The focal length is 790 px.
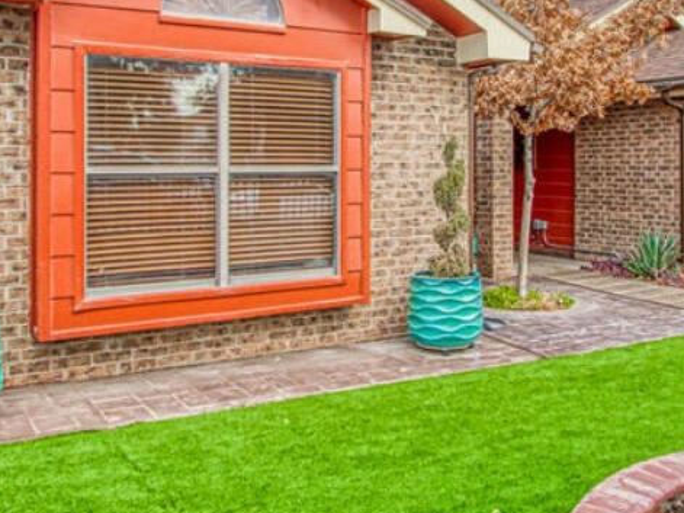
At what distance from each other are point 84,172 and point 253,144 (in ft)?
4.63

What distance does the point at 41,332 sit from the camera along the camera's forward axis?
20.3 feet

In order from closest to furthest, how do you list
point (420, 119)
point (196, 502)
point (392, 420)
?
1. point (196, 502)
2. point (392, 420)
3. point (420, 119)

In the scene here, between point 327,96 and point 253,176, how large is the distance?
3.25 feet

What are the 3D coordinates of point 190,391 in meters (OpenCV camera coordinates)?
(-1.10, 0.98, 6.24)

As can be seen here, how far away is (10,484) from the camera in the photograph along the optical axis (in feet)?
14.8

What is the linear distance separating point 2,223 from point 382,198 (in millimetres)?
3268

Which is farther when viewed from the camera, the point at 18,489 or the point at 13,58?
the point at 13,58

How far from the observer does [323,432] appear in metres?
5.15

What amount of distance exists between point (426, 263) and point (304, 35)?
8.57 feet

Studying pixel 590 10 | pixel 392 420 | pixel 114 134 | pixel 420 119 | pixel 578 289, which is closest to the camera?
pixel 392 420

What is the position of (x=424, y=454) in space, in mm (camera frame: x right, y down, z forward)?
(502, 1129, 4709)

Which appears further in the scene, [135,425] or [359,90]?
[359,90]

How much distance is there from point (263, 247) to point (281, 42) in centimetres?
180

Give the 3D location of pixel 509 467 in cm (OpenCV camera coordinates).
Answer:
(94, 115, 443)

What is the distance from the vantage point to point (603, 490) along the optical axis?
3680 mm

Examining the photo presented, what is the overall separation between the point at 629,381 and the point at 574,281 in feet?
18.3

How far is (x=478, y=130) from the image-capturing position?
12.1 m

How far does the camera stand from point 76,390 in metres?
6.33

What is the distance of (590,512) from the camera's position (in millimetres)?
3489

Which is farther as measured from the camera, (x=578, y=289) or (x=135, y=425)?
(x=578, y=289)

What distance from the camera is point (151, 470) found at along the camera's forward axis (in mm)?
4647

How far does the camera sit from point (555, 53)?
29.2ft
